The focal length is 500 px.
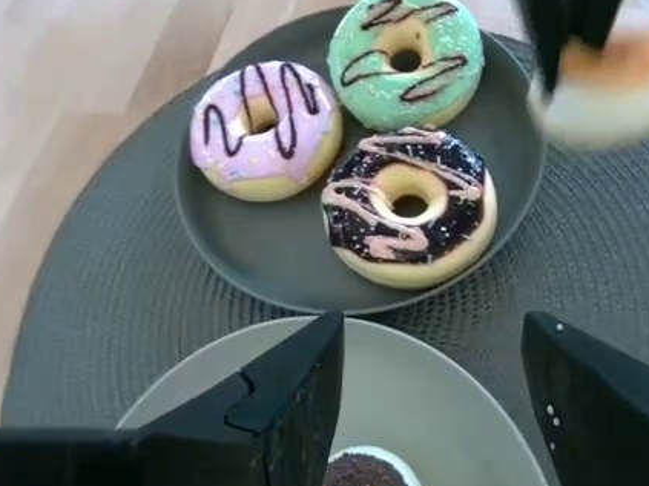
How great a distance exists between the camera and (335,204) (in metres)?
0.232

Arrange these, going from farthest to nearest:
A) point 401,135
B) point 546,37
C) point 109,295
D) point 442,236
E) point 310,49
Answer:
1. point 310,49
2. point 109,295
3. point 401,135
4. point 442,236
5. point 546,37

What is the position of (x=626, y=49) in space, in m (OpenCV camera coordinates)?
(0.091, -0.059, 0.141)

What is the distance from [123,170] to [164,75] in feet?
0.268

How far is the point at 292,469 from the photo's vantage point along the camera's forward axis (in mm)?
72

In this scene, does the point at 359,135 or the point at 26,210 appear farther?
the point at 26,210

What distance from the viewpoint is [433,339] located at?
8.97 inches

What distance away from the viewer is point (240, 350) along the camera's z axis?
0.228m

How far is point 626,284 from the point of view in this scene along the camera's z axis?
0.218 meters

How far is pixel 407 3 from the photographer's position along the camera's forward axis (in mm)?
265

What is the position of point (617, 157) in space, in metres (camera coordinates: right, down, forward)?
(0.156, -0.046, 0.250)

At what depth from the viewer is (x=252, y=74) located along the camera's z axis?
0.284 meters

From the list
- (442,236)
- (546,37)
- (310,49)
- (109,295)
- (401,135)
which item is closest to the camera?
(546,37)

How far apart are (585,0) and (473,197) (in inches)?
3.72

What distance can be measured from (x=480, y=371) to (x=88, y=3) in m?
0.405

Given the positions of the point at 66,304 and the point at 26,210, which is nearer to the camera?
the point at 66,304

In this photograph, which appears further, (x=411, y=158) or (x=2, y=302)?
(x=2, y=302)

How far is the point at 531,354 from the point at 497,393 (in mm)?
129

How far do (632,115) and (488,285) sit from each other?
11.2cm

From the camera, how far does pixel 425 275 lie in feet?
0.701

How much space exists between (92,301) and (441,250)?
0.186 meters

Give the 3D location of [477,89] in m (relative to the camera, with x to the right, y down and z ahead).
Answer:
(0.087, -0.087, 0.274)

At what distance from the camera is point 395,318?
0.775 feet
